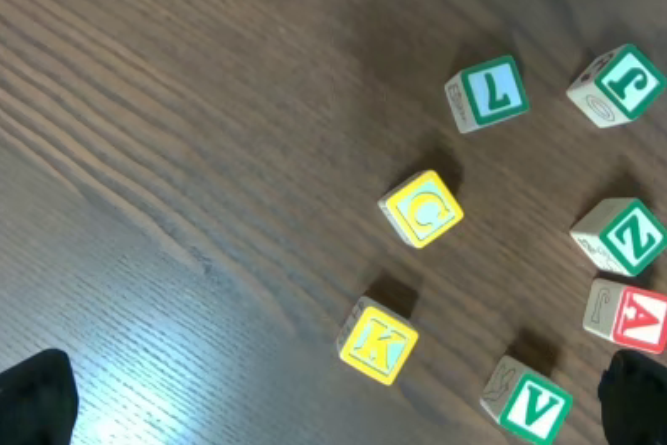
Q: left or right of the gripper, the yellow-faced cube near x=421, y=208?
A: right
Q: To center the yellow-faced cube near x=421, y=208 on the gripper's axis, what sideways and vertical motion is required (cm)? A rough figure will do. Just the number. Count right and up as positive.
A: [4, -6]
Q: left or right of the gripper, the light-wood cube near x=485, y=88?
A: right
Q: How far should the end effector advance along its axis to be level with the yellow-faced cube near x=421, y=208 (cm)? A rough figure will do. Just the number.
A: 17
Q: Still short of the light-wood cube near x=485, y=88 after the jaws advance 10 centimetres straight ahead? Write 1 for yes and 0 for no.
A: 1
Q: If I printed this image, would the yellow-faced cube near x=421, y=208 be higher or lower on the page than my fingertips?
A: higher
